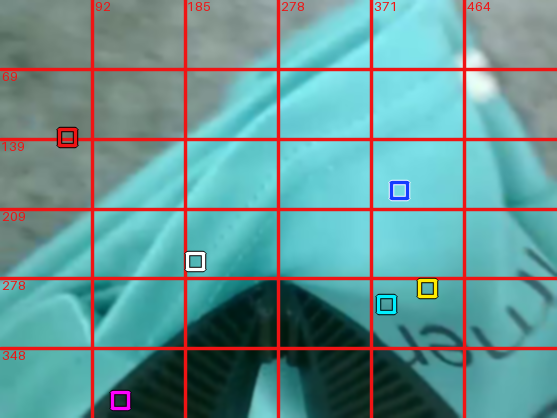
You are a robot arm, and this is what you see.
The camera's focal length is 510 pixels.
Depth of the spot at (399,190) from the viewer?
12.0 cm
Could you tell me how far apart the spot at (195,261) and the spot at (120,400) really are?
4.3 cm
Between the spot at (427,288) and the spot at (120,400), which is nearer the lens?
the spot at (120,400)
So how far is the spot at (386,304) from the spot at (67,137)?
8.9 cm
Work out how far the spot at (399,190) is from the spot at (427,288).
2.7 cm
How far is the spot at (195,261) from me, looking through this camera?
12.5 cm
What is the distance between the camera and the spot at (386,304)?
12.9 cm
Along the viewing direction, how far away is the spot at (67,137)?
12.9 cm
